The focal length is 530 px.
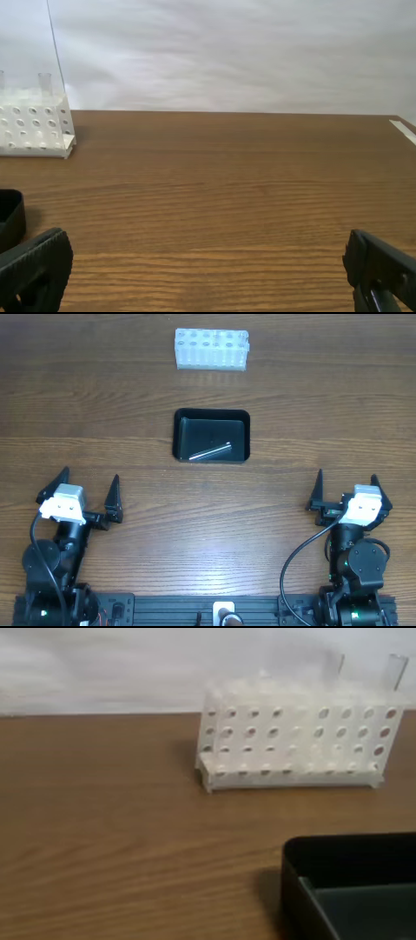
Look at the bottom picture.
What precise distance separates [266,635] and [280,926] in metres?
0.391

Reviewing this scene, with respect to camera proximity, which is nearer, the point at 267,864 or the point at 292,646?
the point at 267,864

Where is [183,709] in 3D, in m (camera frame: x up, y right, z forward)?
(0.093, -0.032, 0.663)

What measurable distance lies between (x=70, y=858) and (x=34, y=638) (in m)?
0.292

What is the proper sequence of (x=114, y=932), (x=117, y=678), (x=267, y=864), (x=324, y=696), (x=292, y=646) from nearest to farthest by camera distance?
(x=114, y=932) < (x=267, y=864) < (x=324, y=696) < (x=117, y=678) < (x=292, y=646)

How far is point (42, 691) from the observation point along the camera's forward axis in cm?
59.6

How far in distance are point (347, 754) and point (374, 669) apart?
23.1 cm

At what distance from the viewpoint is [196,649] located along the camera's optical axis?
2.056 ft

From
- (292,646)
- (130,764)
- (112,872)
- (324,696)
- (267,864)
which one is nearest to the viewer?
(112,872)

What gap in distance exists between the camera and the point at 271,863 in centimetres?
42.4

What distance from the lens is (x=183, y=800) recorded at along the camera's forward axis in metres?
0.487

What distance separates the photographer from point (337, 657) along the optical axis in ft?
2.260

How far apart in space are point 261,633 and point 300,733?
190 mm

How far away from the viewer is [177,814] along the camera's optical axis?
1.521ft

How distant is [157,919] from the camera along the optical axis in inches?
13.81

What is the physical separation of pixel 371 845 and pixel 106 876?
0.191 meters

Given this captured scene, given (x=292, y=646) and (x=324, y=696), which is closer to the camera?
(x=324, y=696)

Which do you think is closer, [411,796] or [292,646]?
[411,796]

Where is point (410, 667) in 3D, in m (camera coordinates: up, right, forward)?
(0.151, 0.257, 0.729)

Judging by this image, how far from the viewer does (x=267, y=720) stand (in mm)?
490

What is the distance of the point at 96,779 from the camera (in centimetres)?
49.8

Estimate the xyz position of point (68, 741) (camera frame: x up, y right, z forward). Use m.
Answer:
(0.046, -0.152, 0.556)
